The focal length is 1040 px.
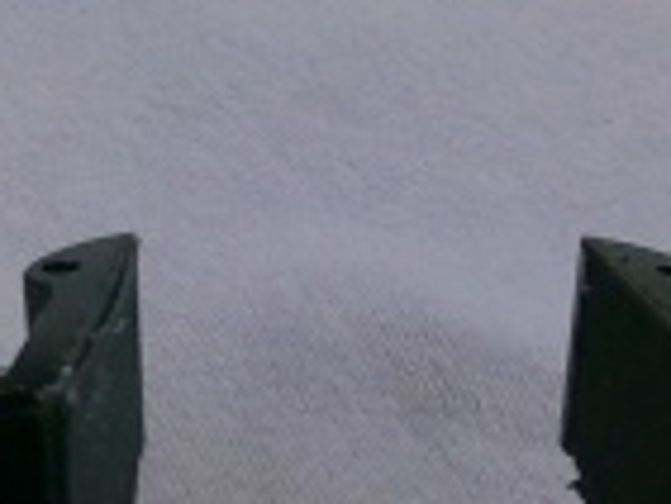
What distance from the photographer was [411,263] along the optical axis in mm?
171

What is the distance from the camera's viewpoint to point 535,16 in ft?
0.72

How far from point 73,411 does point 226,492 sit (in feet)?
0.23

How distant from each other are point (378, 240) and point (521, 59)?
2.37 inches

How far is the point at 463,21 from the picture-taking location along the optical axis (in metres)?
0.21

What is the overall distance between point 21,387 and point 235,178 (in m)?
0.10

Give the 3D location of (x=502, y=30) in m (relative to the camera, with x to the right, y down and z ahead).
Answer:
(0.033, -0.045, 0.215)

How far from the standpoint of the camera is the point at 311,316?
0.526 ft

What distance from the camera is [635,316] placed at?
0.09 metres

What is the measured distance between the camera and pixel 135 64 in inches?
7.28

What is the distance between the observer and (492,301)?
0.17m

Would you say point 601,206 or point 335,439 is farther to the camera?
point 601,206

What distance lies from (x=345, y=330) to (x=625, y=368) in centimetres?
7.0

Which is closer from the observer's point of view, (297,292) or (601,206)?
(297,292)

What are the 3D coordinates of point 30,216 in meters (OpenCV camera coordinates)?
(-0.048, -0.006, 0.159)

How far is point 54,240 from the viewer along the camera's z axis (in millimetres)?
157

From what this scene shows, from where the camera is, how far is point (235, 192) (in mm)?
172

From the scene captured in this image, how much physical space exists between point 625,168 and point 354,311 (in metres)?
0.07

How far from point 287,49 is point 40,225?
63 millimetres

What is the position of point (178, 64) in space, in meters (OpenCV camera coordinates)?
(-0.029, -0.034, 0.187)
